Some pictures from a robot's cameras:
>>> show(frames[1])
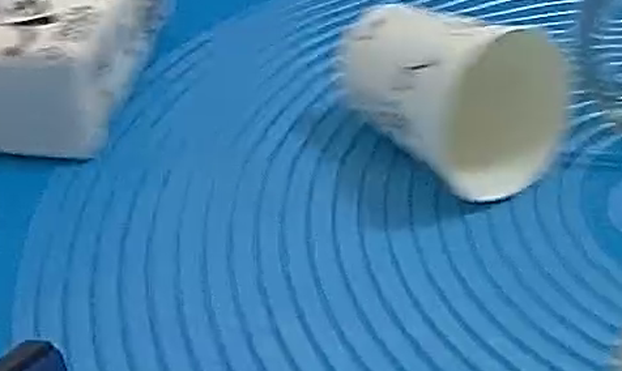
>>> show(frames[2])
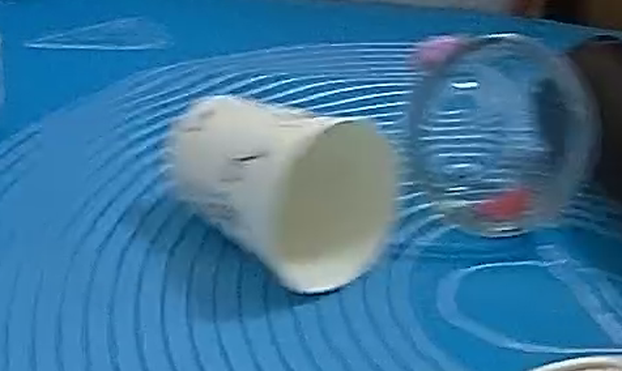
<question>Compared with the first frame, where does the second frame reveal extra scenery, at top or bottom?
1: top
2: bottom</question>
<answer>1: top</answer>
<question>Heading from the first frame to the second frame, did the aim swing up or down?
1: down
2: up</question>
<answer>2: up</answer>
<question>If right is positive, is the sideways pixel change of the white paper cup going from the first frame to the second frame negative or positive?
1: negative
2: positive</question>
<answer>1: negative</answer>
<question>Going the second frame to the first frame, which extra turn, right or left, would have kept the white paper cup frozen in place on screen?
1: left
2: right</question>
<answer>2: right</answer>
